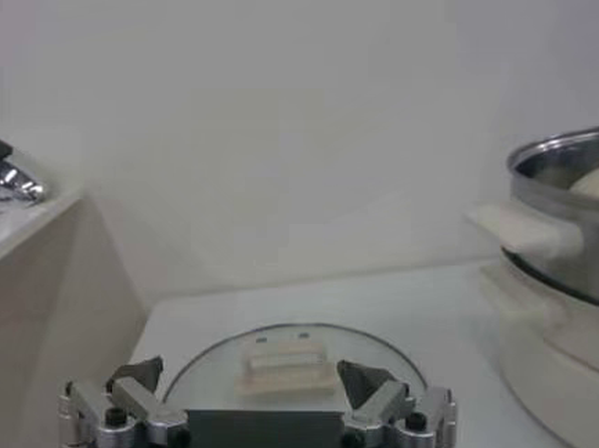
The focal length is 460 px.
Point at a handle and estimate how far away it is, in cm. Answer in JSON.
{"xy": [533, 234], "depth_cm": 31.7}
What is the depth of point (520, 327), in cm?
40.4
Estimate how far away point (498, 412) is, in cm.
42.0
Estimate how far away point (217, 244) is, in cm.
71.2
